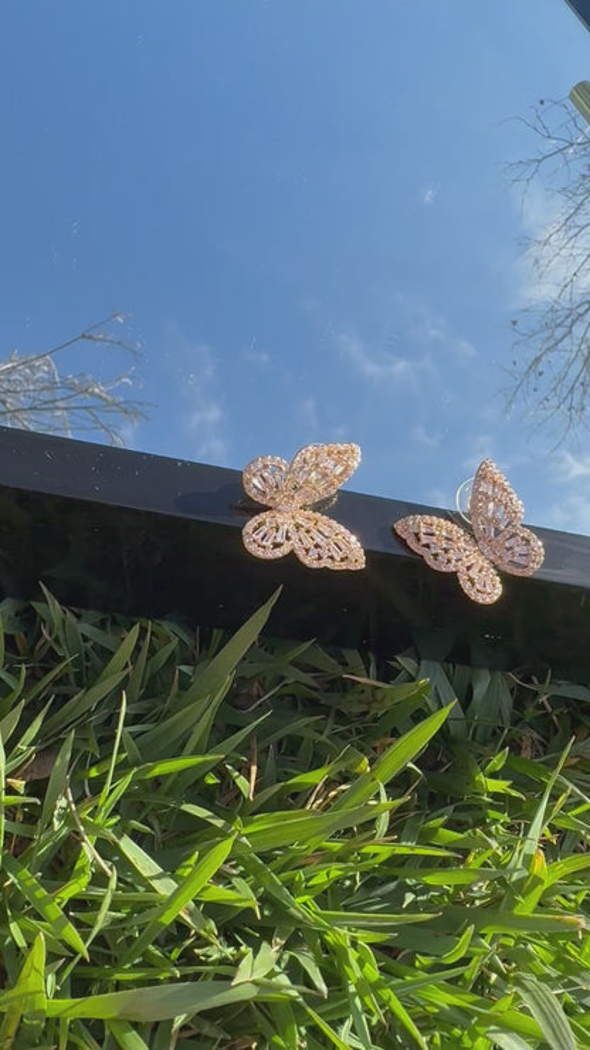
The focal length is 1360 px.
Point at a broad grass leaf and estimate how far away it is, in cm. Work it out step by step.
Location: (158, 1001)
Edges: (47, 1012), (348, 1049)
Size in the image = √((348 − 47)² + (1049 − 1012)²) = 303 px
Physical size ≈ 4.3 cm
Distance = focal length × physical size ÷ size in the image = 1360 × 4.3 ÷ 303 = 19.3 cm
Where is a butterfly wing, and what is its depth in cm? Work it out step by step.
Location: (502, 524)
Edges: (478, 467), (525, 575)
Size in the image = √((525 − 478)² + (575 − 467)²) = 118 px
Physical size ≈ 2.1 cm
Distance = focal length × physical size ÷ size in the image = 1360 × 2.1 ÷ 118 = 24.2 cm
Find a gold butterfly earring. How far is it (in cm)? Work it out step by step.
Location: (484, 541)
Edges: (406, 542), (538, 537)
Size in the image = √((538 − 406)² + (542 − 537)²) = 132 px
Physical size ≈ 2.3 cm
Distance = focal length × physical size ÷ size in the image = 1360 × 2.3 ÷ 132 = 23.7 cm
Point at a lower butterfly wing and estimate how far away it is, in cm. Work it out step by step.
Location: (451, 554)
Edges: (400, 518), (499, 595)
Size in the image = √((499 − 400)² + (595 − 518)²) = 125 px
Physical size ≈ 2.2 cm
Distance = focal length × physical size ÷ size in the image = 1360 × 2.2 ÷ 125 = 23.9 cm
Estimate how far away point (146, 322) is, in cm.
24.3
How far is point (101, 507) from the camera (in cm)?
22.6
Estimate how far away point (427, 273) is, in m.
0.26
